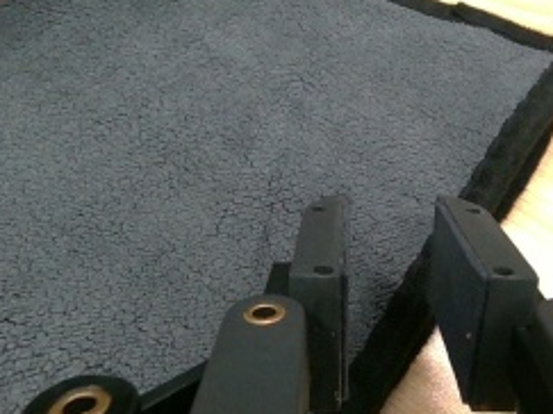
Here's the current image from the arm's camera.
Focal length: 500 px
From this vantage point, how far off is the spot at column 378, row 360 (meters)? That's 0.099 m.
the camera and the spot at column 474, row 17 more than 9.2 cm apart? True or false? True.
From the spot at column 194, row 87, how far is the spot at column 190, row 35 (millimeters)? About 30 mm.
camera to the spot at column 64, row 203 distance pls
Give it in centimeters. About 14.2 cm.
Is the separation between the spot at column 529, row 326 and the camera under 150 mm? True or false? True.
